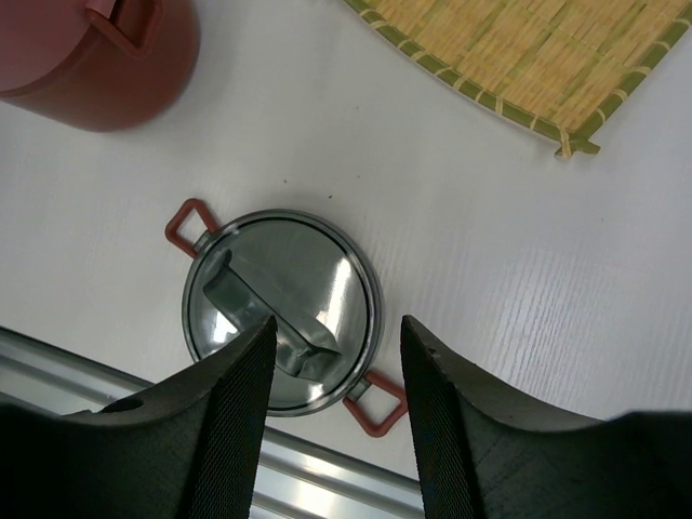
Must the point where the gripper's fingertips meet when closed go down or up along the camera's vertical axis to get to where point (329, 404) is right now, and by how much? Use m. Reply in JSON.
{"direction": "down", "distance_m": 0.075}

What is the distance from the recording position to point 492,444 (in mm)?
58

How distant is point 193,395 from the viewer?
78 mm

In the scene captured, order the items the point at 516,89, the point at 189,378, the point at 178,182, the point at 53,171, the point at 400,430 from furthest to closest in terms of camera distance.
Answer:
the point at 53,171 → the point at 178,182 → the point at 400,430 → the point at 516,89 → the point at 189,378

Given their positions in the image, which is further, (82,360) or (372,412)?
(82,360)

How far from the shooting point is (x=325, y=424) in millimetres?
296

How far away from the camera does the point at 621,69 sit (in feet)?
0.824

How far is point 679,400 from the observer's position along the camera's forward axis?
252 millimetres

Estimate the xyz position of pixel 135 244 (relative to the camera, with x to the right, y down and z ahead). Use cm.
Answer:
(-16.5, -1.4, 33.0)

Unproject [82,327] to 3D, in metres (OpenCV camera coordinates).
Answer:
(-0.212, 0.052, 0.339)

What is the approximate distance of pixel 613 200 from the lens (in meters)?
0.261

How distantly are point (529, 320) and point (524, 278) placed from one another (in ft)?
0.089

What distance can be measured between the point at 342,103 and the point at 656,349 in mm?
257

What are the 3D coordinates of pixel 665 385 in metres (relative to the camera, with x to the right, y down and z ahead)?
(0.193, 0.074, 0.253)

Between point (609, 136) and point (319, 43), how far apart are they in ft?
0.666

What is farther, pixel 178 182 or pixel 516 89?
pixel 178 182

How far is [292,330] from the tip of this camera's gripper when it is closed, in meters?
0.112

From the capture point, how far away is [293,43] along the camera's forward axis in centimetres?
30.5

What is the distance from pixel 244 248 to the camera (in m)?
0.298

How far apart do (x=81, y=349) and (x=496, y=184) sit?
0.340 m

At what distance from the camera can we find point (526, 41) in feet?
0.872

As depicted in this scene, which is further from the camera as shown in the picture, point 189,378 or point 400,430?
point 400,430

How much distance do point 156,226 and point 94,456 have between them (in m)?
0.309

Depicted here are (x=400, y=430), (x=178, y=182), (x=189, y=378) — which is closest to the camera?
(x=189, y=378)

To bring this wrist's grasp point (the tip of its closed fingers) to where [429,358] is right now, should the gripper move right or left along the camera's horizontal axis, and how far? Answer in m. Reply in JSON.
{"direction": "right", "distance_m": 0.024}

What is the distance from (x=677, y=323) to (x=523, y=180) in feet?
0.412

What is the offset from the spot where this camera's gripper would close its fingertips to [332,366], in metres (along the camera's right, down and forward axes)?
(-0.005, 0.048, 0.132)
